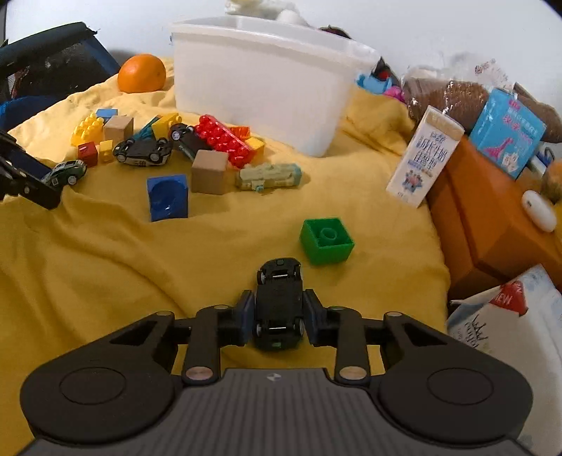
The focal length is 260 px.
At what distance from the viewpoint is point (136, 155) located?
0.709 feet

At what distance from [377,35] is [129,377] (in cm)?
77.2

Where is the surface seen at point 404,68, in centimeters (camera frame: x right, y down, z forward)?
(32.6, -44.9, 53.3)

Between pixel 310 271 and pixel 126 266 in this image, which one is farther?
pixel 310 271

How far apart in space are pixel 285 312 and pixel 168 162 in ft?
0.64

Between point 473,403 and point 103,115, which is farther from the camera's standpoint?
point 103,115

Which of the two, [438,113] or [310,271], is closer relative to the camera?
[310,271]

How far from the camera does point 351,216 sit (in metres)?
0.24

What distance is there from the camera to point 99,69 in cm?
53.3

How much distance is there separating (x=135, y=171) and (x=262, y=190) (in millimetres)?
130

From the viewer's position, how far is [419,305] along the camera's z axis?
0.18 meters

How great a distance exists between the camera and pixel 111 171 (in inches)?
8.51

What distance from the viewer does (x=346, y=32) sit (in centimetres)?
51.8

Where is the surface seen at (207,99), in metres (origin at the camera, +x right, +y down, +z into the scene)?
(-0.100, -0.185, 0.305)

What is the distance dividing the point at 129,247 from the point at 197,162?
9.2 cm

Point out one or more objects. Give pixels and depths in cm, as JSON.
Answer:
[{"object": "small black toy car", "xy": [279, 305], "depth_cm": 13.4}, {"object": "milk carton", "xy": [422, 157], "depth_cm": 26.2}, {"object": "blue block", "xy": [168, 196], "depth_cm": 18.6}, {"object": "green block", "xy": [327, 240], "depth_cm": 19.0}, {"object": "orange box", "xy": [492, 224], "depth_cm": 17.9}]

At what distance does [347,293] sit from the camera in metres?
0.18

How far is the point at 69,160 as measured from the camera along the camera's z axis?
20.5cm
